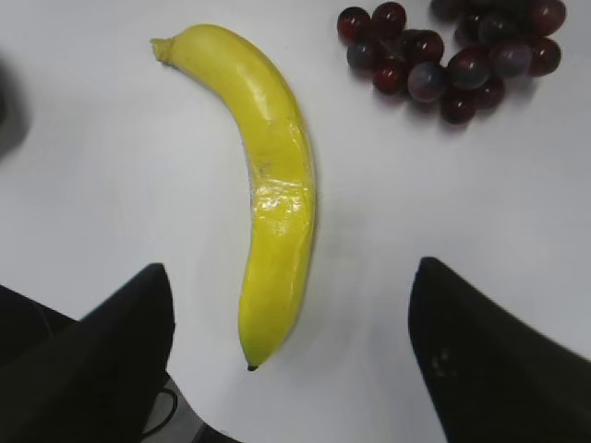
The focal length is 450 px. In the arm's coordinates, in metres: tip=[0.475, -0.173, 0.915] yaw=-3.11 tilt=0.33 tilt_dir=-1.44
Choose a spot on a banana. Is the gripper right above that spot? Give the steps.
Banana: pixel (272, 185)
Where the gripper would land: (295, 237)
Offset right in the picture ≈ -0.011 m
Offset up in the picture ≈ 0.025 m
Picture right, in the arm's axes = (cos(yaw), sin(yaw)) = (cos(-3.11), sin(-3.11)) = (-1.000, -0.032)
Picture up, in the arm's axes = (-sin(yaw), cos(yaw)) = (0.032, -1.000)
Move = offset right × picture right + offset up × picture up = -0.011 × (-1.000, -0.032) + 0.025 × (0.032, -1.000) = (0.012, -0.025) m
Goal = tip + move = (0.475, -0.173) + (0.012, -0.025) = (0.487, -0.198) m
Distance to move = √(0.012² + (-0.025)²) = 0.028 m
Lined up (within 0.02 m)? 0.028 ≥ 0.02, so no
